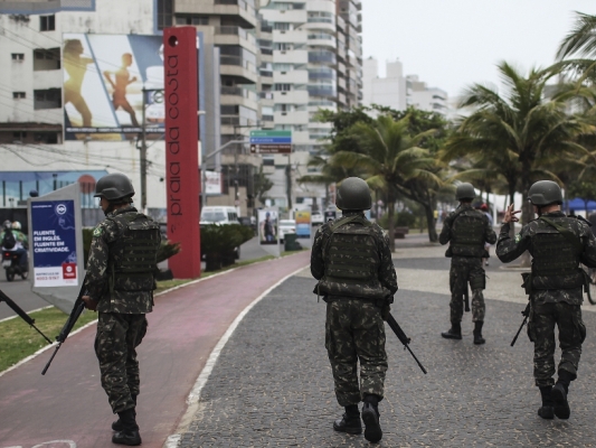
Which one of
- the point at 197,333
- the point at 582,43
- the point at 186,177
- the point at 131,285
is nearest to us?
the point at 131,285

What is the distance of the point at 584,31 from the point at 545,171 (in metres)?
8.57

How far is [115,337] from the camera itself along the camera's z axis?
613 cm

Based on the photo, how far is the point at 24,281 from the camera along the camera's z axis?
76.2 ft

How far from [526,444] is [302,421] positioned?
66.4 inches

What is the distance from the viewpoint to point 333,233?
6245mm

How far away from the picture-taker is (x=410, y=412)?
22.7 ft

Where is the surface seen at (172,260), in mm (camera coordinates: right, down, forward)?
(-3345, 971, 22859)

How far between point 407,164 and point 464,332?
2679 cm

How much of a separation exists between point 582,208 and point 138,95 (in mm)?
33717

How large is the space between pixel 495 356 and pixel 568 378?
288 centimetres

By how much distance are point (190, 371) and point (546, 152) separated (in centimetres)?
1878

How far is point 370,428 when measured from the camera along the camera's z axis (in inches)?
231

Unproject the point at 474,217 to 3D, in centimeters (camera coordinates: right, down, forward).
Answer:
(213, -7, 1041)

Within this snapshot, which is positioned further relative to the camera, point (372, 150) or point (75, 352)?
point (372, 150)

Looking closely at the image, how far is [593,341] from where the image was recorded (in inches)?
422

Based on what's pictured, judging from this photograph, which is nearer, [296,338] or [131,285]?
[131,285]

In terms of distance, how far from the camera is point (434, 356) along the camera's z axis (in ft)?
31.3

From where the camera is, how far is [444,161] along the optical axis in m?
27.9

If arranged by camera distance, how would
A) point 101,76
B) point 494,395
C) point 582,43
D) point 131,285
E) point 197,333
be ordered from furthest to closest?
point 101,76 → point 582,43 → point 197,333 → point 494,395 → point 131,285

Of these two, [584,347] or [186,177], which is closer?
[584,347]

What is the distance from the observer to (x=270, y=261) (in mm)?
31985

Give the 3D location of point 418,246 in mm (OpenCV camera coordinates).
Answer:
(6109, 1160, 43570)
